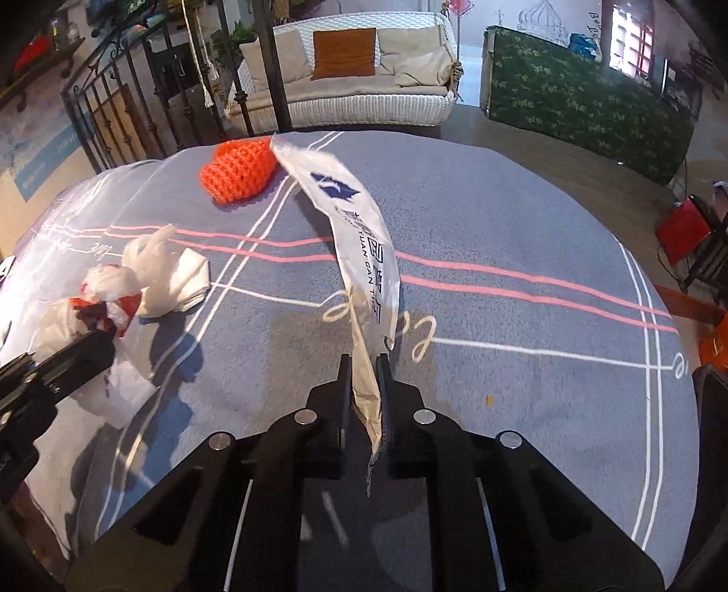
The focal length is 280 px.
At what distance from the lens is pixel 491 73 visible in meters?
1.300

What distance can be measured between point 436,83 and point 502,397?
49.56 inches

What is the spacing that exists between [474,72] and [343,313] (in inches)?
96.05

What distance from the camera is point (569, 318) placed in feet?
0.457

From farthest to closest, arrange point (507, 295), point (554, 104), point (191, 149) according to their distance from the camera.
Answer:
point (554, 104)
point (191, 149)
point (507, 295)

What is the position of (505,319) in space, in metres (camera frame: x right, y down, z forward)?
(0.079, 0.014, 0.146)

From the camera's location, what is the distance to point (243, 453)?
6.2 centimetres

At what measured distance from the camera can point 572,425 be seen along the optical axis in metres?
0.106

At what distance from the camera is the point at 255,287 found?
0.178m

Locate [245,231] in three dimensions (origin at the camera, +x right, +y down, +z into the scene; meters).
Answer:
(-0.099, -0.053, 0.213)

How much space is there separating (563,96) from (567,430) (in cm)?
218.6

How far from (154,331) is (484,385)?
0.217 m

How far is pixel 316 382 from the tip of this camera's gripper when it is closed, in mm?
29

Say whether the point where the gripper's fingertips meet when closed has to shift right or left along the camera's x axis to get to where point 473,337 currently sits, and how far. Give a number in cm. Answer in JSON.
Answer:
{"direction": "right", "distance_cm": 5.7}

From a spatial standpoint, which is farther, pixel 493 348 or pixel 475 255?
pixel 475 255

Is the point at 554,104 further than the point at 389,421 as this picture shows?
Yes

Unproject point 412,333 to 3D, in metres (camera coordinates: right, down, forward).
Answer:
(0.025, 0.021, 0.149)

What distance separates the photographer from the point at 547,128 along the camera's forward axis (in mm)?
1425

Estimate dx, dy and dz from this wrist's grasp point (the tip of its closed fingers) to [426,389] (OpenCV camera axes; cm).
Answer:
(2.9, 1.0, 0.2)

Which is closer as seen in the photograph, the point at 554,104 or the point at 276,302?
the point at 276,302

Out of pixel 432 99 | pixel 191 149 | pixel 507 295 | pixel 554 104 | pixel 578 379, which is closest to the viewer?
pixel 578 379

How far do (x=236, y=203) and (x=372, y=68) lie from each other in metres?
1.482

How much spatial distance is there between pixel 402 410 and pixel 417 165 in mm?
229

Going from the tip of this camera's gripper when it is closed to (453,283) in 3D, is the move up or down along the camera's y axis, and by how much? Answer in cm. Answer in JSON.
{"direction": "up", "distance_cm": 4.3}

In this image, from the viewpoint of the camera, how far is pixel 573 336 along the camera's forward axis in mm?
133

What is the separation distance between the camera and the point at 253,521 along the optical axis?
0.039 m

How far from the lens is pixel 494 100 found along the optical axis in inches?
57.33
